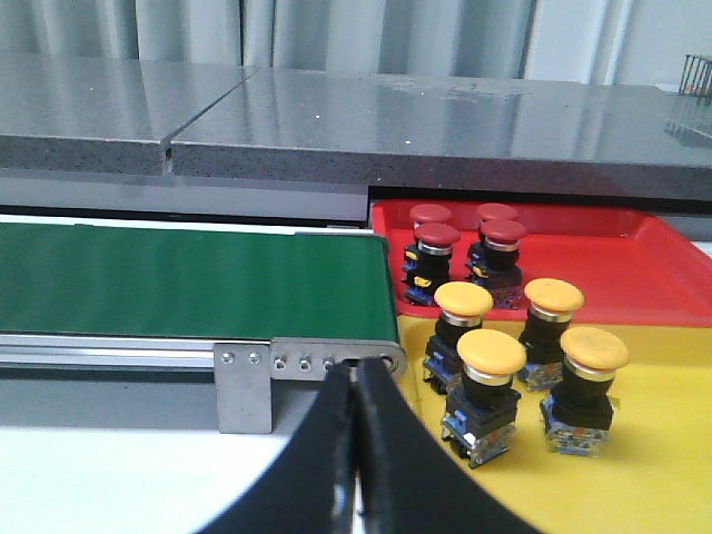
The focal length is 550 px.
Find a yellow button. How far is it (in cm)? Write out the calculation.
Pixel: (491, 350)
Endpoints: (458, 346), (525, 357)
Span in pixels = sqrt((525 - 458)^2 + (357 - 346)^2) = 68 px
True span ≈ 3.7 cm
Distance = focal length * true span / span in pixels = 550 * 3.7 / 68 = 29.9 cm
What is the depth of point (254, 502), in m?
0.067
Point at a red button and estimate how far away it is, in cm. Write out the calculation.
Pixel: (436, 234)
Endpoints: (414, 234), (460, 234)
Span in pixels = 460 - 414 = 46 px
True span ≈ 3.8 cm
Distance = focal length * true span / span in pixels = 550 * 3.8 / 46 = 45.4 cm
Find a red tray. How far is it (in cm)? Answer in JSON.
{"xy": [639, 273], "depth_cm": 56.9}
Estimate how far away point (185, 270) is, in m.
0.392
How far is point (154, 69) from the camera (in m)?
1.042
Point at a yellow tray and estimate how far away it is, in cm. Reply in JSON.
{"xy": [649, 484], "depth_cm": 32.4}
